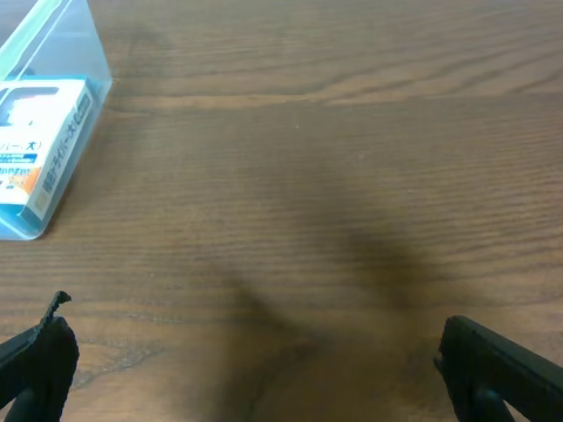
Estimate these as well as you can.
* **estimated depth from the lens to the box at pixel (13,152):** 9.2 inches
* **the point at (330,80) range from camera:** 12.5 inches
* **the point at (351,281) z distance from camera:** 8.5 inches
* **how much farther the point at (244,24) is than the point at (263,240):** 5.3 inches
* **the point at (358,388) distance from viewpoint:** 7.3 inches
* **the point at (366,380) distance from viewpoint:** 7.4 inches
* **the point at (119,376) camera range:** 7.3 inches
